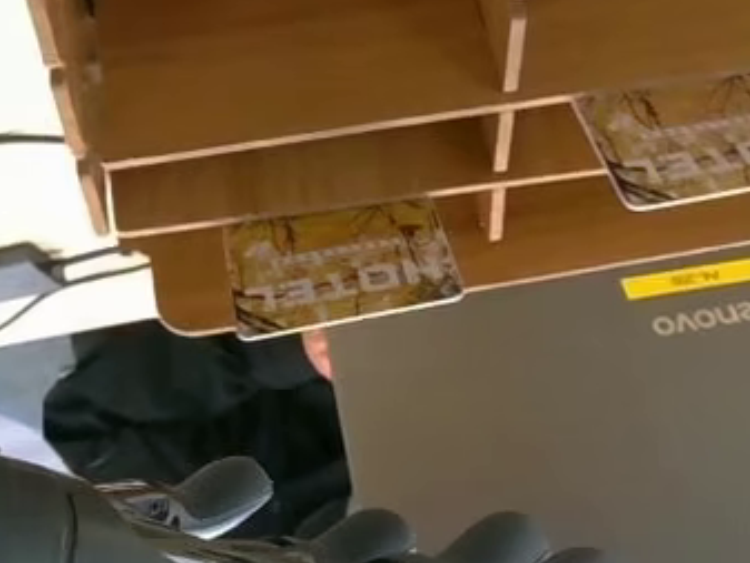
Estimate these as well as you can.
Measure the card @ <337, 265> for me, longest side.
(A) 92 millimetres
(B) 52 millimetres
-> (B)
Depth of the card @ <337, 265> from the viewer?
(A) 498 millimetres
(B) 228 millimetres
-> (B)
